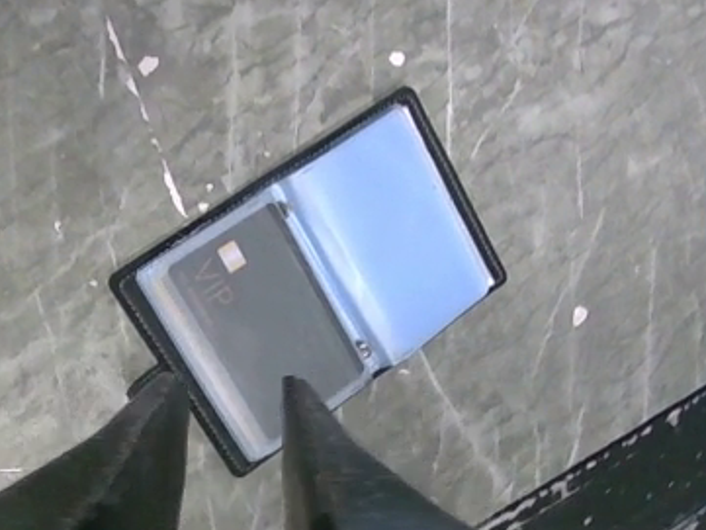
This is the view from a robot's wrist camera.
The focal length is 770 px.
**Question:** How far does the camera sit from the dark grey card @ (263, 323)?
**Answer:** 317 mm.

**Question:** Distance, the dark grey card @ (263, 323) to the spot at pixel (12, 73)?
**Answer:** 138 mm.

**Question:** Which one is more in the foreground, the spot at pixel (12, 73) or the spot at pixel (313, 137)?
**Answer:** The spot at pixel (12, 73).

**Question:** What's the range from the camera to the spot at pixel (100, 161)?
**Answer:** 294 mm.

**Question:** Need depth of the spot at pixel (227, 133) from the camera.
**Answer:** 316 mm.

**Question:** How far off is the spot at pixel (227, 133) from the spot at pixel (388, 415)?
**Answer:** 147 mm.

